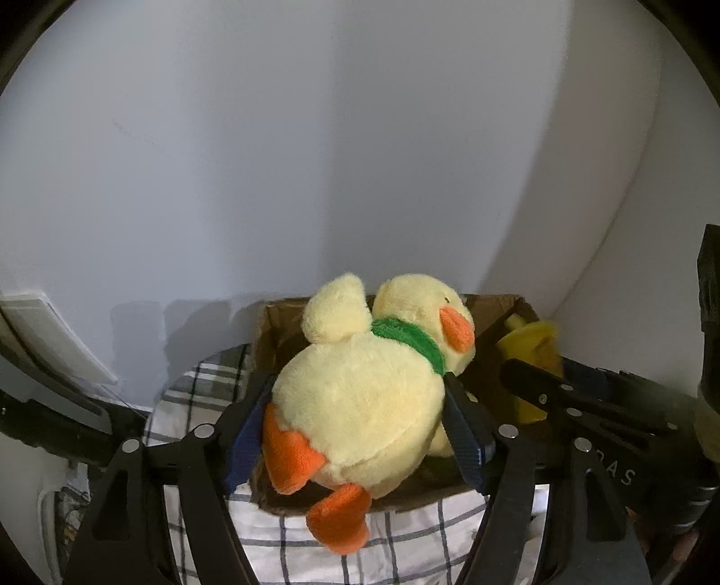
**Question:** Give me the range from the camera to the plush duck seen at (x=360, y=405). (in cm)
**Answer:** 8.5

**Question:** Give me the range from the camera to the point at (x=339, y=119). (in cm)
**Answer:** 16.5

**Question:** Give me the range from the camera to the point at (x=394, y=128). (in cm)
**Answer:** 17.6

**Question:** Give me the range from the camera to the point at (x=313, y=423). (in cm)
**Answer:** 8.2

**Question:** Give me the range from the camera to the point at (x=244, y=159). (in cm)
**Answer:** 15.5

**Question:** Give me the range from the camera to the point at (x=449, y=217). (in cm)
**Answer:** 24.0

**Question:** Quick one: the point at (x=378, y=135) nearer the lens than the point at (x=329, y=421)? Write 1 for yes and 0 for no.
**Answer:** 0

